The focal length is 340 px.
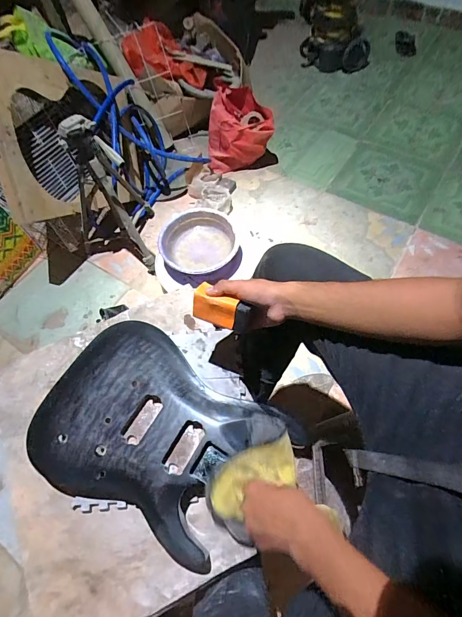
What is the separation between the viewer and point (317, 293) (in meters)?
0.485

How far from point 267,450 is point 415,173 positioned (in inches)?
55.11

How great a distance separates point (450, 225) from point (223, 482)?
4.205 feet

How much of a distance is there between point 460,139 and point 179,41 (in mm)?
1309

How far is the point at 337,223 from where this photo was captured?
135.4cm

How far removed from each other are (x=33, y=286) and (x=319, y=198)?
1.175 meters

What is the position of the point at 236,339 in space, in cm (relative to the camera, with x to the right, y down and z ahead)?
(1.0, 6.2, 67.7)

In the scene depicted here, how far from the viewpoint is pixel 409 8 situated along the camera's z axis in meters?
1.869

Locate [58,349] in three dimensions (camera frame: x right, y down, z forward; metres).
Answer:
(-0.357, 0.084, 0.710)

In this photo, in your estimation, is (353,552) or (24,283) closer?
(353,552)

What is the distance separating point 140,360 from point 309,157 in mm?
1288

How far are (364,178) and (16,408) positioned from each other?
1.475 meters

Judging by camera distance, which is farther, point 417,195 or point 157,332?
point 417,195

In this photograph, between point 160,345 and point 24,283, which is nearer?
point 160,345

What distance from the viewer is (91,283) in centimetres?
127.6

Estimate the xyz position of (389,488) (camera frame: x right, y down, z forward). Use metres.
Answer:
(0.196, 0.223, 0.424)

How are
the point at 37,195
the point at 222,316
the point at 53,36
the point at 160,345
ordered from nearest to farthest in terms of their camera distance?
the point at 222,316 → the point at 160,345 → the point at 37,195 → the point at 53,36

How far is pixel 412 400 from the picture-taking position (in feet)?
1.493

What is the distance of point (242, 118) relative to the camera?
4.394 feet

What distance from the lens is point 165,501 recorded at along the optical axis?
0.519m

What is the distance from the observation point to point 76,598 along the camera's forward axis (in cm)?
51.9

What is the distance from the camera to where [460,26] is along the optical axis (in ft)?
5.974

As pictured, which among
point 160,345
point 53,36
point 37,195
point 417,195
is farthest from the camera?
point 417,195
